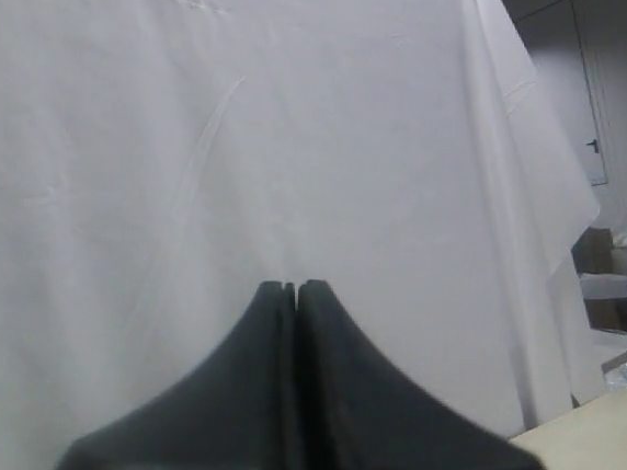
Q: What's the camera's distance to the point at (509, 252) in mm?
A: 1057 mm
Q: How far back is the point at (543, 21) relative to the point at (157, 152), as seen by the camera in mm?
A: 3495 mm
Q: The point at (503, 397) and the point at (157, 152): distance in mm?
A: 765 mm
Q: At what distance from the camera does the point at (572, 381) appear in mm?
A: 1136 mm
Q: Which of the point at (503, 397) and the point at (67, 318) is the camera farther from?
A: the point at (503, 397)
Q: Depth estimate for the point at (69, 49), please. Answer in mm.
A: 690 mm
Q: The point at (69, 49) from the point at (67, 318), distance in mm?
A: 345 mm
